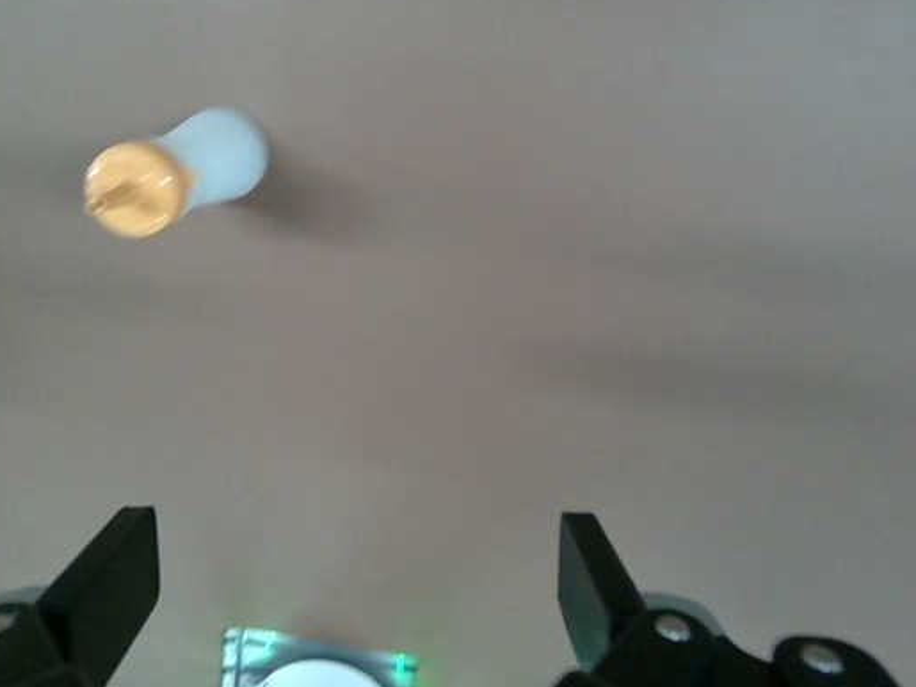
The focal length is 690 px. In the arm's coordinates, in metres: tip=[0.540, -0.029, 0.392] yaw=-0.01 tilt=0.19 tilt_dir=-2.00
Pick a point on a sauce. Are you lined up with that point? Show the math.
Sauce: at (175, 175)
Where the gripper would land: (428, 210)
Error right in the picture ≈ -0.137 m
Error up in the picture ≈ 0.051 m
Picture right, in the arm's axes = (cos(yaw), sin(yaw)) = (cos(-0.01), sin(-0.01)) = (1.000, -0.010)
Picture up, in the arm's axes = (-sin(yaw), cos(yaw)) = (0.010, 1.000)
Move = error right × picture right + error up × picture up = -0.137 × (1.000, -0.010) + 0.051 × (0.010, 1.000) = (-0.136, 0.052) m
New position = tip + move = (0.540, -0.029) + (-0.136, 0.052) = (0.404, 0.023) m
Length of the move = √((-0.136)² + 0.052²) = 0.146 m
Lined up (within 0.02 m)? 0.146 ≥ 0.02, so no
